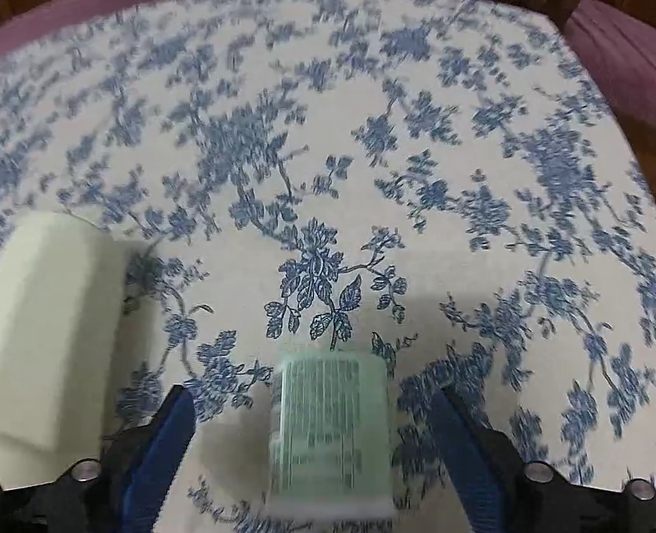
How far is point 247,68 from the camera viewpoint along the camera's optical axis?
0.964ft

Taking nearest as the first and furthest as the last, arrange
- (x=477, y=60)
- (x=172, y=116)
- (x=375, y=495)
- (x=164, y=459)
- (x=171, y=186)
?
(x=164, y=459) < (x=375, y=495) < (x=171, y=186) < (x=172, y=116) < (x=477, y=60)

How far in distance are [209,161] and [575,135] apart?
28.2 centimetres

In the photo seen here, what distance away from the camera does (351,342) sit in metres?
0.187

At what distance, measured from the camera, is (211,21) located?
1.131ft

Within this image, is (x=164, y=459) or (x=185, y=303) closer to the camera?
(x=164, y=459)

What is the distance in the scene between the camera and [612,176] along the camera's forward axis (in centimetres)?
24.1

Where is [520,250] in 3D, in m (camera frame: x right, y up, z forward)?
(0.113, 0.011, 0.210)

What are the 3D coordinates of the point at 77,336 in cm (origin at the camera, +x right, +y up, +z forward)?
(-10.3, -2.7, 13.5)

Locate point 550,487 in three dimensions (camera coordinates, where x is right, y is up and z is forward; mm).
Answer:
(45, -43, 59)

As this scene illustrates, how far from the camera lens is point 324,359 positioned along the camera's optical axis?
0.138 m

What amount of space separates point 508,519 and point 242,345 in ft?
0.500

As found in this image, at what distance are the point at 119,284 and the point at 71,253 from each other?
0.035 metres

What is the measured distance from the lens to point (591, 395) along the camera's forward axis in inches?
6.67

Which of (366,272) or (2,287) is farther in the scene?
(366,272)

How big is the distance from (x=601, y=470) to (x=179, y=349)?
0.774 feet

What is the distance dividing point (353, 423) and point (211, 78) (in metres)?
0.288

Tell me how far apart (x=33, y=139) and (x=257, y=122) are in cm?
22.8

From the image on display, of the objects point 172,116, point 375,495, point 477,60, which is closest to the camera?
point 375,495

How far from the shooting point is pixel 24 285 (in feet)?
0.409

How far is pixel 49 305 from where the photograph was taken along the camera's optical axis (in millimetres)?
128

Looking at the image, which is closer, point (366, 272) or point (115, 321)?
point (115, 321)

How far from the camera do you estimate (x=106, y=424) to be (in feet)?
0.547
